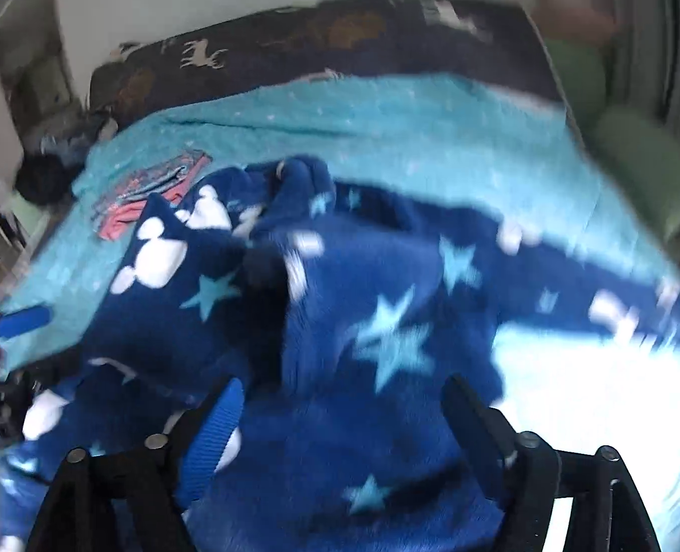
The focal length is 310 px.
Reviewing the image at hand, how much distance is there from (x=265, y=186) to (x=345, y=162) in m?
0.132

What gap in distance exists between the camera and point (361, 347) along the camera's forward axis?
0.636 feet

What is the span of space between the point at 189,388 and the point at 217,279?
0.093 metres

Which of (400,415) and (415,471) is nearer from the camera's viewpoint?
(415,471)

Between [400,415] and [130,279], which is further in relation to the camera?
[130,279]

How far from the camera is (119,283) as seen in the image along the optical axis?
0.804 feet

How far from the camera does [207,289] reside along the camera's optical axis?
23.7 centimetres

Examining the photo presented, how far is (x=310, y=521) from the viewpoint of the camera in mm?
118

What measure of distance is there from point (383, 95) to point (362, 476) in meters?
0.841

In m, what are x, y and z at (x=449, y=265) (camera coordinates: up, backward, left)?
(0.009, -0.251, -0.093)

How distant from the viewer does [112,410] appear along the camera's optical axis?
180 mm

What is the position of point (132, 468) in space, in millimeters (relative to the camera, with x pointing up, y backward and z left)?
(-47, -53, 53)

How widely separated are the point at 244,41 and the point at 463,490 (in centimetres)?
135.1

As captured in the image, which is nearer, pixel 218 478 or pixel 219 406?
pixel 219 406

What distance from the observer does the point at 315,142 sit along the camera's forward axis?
0.678m

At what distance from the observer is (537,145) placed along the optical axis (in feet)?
2.088

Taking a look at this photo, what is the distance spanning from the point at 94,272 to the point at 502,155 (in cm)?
72.5

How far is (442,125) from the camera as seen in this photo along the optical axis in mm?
692

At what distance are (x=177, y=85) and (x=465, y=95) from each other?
104.7 cm

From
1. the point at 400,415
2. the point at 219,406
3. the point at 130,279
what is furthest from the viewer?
the point at 130,279

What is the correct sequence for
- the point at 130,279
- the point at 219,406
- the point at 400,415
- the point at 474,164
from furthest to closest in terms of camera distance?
the point at 474,164, the point at 130,279, the point at 400,415, the point at 219,406

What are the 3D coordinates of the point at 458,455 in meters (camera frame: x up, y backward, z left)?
(-0.096, -0.138, -0.064)

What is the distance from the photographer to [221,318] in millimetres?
216
